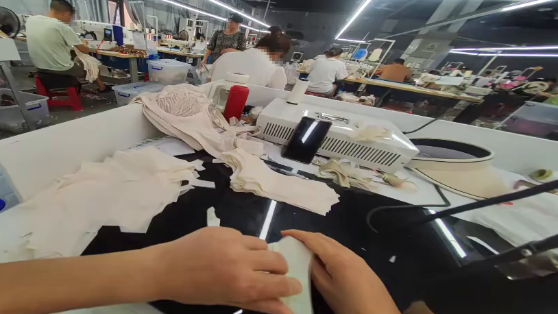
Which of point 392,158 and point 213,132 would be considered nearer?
point 213,132

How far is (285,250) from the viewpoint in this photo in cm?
31.0

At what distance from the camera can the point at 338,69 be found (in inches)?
120.36

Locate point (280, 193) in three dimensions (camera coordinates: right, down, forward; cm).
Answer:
(-0.3, 9.0, 44.7)

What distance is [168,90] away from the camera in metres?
0.43

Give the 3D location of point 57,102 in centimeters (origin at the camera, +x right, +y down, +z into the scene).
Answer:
(-206.9, -67.0, 141.8)

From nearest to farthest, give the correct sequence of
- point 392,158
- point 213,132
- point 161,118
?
point 161,118
point 213,132
point 392,158

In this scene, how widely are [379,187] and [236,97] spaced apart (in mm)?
491

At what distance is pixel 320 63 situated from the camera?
2.77 metres

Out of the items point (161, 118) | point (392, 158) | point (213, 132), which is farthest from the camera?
point (392, 158)

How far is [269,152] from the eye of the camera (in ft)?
2.03

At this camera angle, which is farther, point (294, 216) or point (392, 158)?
point (392, 158)

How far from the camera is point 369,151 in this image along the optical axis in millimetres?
665

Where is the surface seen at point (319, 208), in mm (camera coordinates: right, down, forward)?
(65, 124, 461)

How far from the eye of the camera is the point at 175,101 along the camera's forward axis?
0.42 m

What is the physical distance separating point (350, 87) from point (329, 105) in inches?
130.92

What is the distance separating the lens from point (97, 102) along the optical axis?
1971 millimetres

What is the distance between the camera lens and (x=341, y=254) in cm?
28.5

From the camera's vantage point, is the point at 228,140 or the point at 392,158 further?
the point at 392,158

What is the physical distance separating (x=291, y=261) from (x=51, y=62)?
2.52 meters

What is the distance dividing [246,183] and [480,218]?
519 millimetres

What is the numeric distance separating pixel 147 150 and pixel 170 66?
2414mm

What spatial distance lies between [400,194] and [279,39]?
1.11 meters
